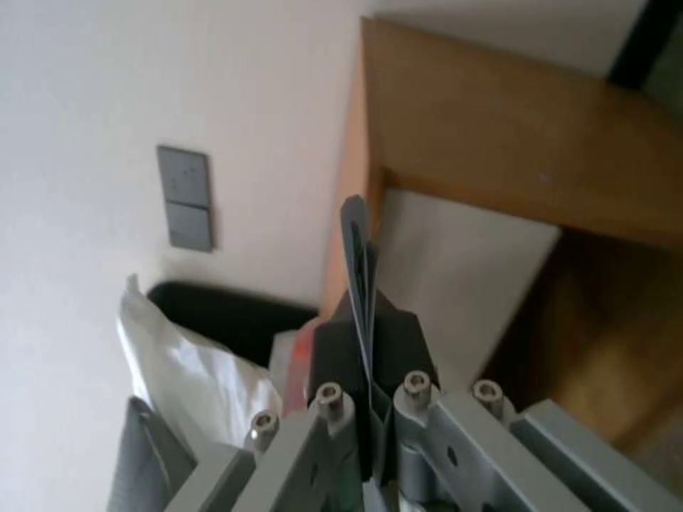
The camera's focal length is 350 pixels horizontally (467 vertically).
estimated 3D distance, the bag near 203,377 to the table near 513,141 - 62.8 centimetres
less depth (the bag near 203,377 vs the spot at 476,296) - the spot at 476,296
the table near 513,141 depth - 32.3 centimetres
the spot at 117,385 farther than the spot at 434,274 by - 69.9 centimetres
